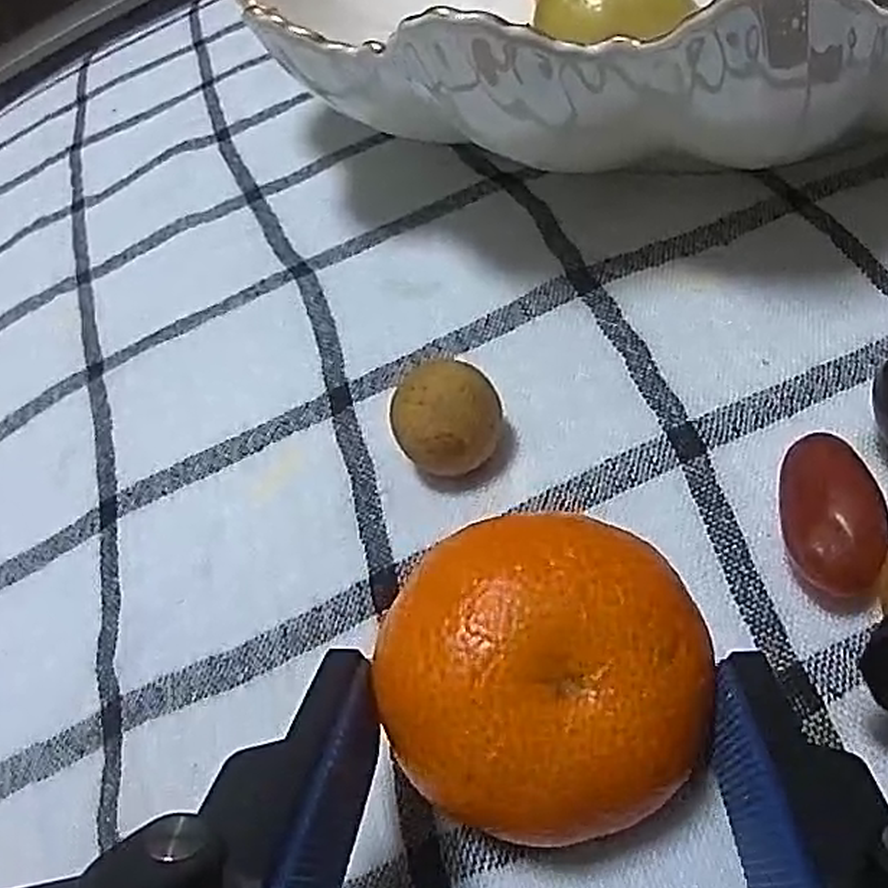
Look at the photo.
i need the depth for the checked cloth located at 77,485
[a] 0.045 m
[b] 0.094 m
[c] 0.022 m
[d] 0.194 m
d
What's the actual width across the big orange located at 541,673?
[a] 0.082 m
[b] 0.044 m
b
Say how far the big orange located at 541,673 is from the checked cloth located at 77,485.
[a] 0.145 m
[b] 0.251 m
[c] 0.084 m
a
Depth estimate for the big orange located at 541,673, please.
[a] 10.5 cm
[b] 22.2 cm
a
